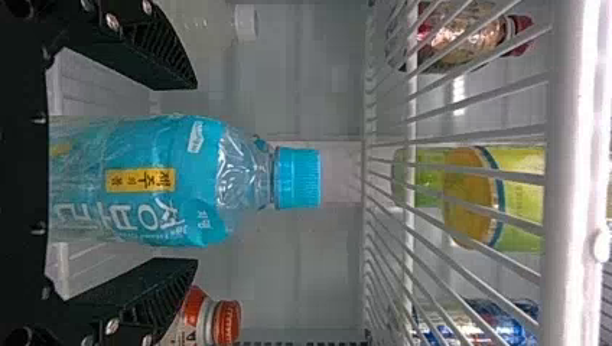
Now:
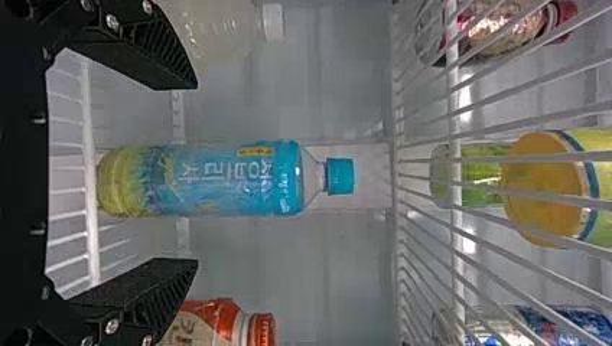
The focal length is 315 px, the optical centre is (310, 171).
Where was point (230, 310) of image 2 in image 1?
[196, 297]
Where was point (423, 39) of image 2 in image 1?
[391, 44]
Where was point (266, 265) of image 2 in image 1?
[239, 255]
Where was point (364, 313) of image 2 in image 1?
[332, 302]
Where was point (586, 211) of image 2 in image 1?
[494, 221]
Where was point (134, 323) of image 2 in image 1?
on the gripper
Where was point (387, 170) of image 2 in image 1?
[358, 167]
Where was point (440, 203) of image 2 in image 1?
[397, 203]
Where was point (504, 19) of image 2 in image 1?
[462, 30]
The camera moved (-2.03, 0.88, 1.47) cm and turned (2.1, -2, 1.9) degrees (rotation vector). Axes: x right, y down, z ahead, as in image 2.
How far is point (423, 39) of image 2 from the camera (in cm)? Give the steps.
Same point in image 1: (391, 44)
Lens distortion: small
With the camera's turn undone = (391, 44) rotated by (-2.1, 2, -1.9) degrees = (398, 53)
Parallax in x = 398 − 423 = -25 px
Pixels from centre = 398 − 310 = 88 px
Depth = (focal length × move right − pixels from centre × move ahead) ÷ parallax = (315 × (-2.03) − 88 × 1.47) ÷ (-25) = (-639.45 − 129.36) ÷ (-25) = -768.81 ÷ (-25) = 30.8 cm
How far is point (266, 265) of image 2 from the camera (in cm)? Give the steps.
Same point in image 1: (239, 255)
Lens distortion: small
With the camera's turn undone = (239, 255) rotated by (-2.1, 2, -1.9) degrees = (253, 269)
Parallax in x = 253 − 266 = -13 px
Pixels from centre = 253 − 310 = -57 px
Depth = (focal length × move right − pixels from centre × move ahead) ÷ parallax = (315 × (-2.03) − (-57) × 1.47) ÷ (-13) = (-639.45 − (-83.79)) ÷ (-13) = -555.66 ÷ (-13) = 42.7 cm
